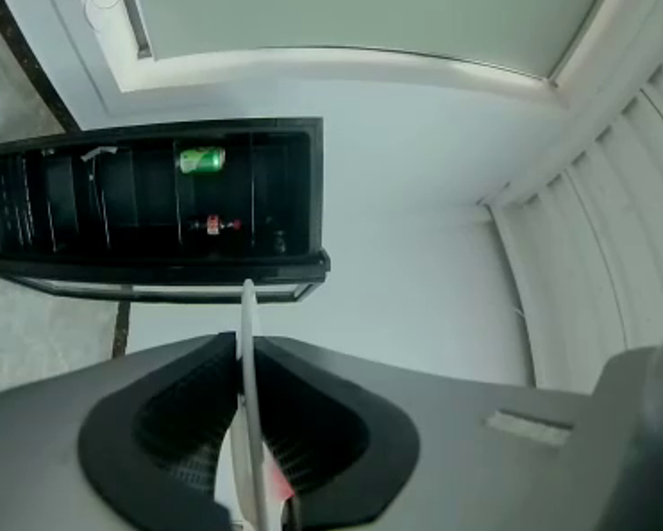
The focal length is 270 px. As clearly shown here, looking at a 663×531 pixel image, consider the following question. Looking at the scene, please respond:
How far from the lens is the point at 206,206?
0.727 meters

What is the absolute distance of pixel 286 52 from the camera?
2.790 feet

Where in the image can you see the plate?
(249, 417)

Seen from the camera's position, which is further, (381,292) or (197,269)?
(381,292)

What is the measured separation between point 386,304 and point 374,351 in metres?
0.295

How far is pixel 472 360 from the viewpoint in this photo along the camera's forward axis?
6.092ft

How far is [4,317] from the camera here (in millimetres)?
486

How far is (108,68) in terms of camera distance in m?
0.526

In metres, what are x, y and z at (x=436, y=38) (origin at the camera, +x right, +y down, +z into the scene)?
(0.525, -0.919, 0.934)

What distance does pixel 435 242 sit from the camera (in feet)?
6.592

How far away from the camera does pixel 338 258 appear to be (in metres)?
1.795

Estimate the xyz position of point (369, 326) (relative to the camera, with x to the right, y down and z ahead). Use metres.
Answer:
(0.233, 0.371, 1.735)

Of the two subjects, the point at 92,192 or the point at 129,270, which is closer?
the point at 129,270

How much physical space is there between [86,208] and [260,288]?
68.1 cm

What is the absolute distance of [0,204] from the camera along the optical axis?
15.93 inches

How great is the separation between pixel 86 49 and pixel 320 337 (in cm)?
176.8

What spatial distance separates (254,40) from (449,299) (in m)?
1.901

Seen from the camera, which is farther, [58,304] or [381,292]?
[381,292]
